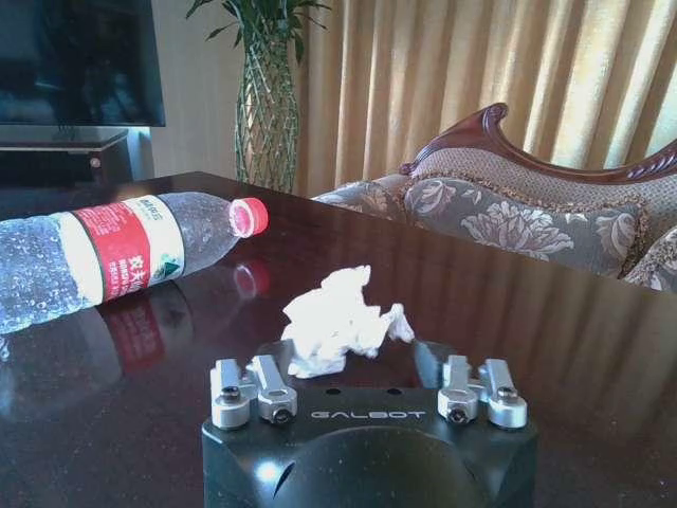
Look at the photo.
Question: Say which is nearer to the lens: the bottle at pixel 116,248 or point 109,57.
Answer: the bottle at pixel 116,248

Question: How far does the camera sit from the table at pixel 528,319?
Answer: Maybe 27.6 centimeters.

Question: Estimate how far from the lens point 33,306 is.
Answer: 23.0 centimeters, roughly.

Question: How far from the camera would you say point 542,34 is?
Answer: 176.3 centimeters or so.

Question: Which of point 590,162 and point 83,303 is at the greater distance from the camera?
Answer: Point 590,162 is the more distant one.

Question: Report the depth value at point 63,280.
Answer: About 23.8 centimeters.

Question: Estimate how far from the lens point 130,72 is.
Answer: 198.4 centimeters from the camera.

